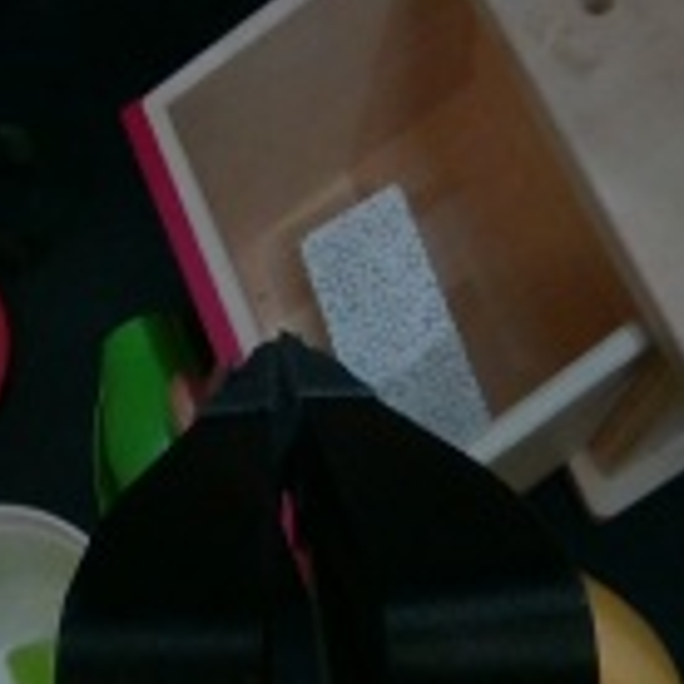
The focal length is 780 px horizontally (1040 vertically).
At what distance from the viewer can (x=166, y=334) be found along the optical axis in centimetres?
28.3

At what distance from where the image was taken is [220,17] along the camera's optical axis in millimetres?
363

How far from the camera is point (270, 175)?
0.283 m

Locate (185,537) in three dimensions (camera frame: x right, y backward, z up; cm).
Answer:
(-1.7, -8.4, -1.6)

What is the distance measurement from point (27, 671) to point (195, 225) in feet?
0.461

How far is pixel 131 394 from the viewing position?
0.269 metres

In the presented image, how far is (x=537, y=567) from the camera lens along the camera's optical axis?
8.1 cm

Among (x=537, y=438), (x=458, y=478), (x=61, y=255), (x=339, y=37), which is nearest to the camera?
(x=458, y=478)

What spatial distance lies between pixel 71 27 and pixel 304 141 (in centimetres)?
16.4

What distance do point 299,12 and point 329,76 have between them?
0.107ft

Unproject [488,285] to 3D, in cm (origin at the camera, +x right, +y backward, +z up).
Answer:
(5.3, -29.9, 1.6)

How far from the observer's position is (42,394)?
31.6cm

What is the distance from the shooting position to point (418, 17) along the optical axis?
10.47 inches

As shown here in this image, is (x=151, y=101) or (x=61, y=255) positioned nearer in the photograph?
(x=151, y=101)

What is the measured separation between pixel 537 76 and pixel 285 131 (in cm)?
9.6

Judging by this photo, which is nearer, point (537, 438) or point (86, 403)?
point (537, 438)

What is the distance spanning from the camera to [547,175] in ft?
0.981

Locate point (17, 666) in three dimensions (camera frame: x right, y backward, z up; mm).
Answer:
(-114, -265, -86)

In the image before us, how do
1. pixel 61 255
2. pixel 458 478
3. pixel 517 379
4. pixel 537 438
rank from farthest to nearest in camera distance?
pixel 61 255
pixel 517 379
pixel 537 438
pixel 458 478

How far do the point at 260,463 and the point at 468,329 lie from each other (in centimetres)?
20.4

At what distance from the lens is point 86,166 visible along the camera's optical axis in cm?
34.6

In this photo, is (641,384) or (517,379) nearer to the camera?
(641,384)
